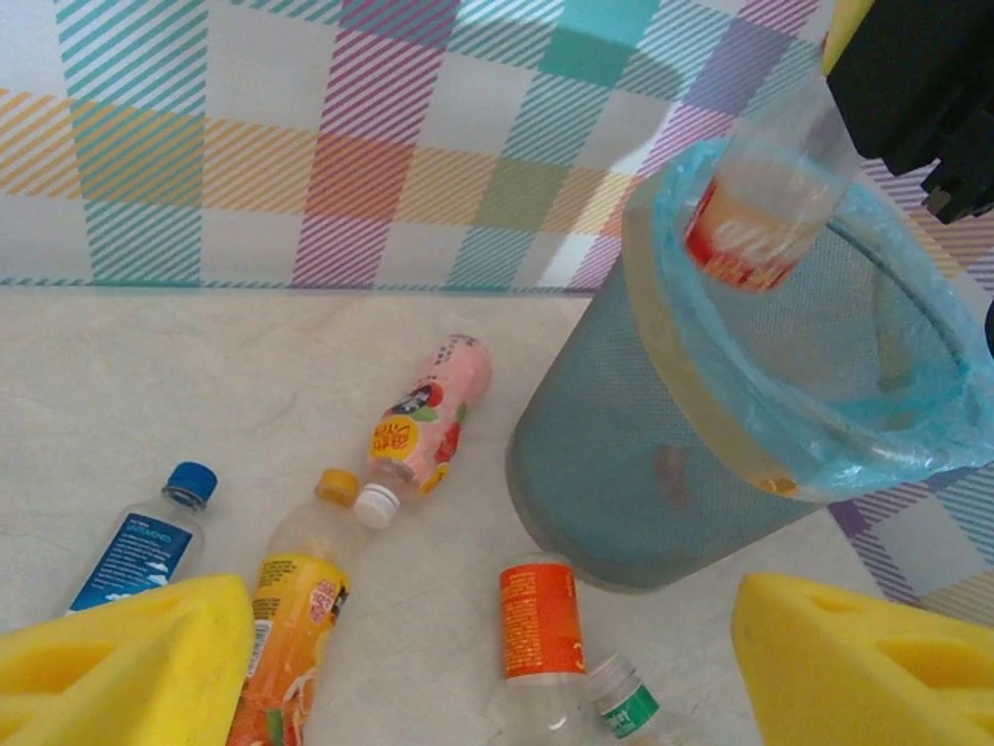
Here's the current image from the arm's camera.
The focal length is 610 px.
Would the orange label at (541, 630) have to move left to line up with the gripper?
[A] No
[B] Yes

[B]

Picture the camera frozen in place: which way must the bin at (653, 451) move to reach the horizontal centre of the image?
[A] left
[B] right

[A]

To be placed on the bin at (653, 451), does the orange label at (541, 630) have to go down or up in the frame?
[A] up
[B] down

[A]

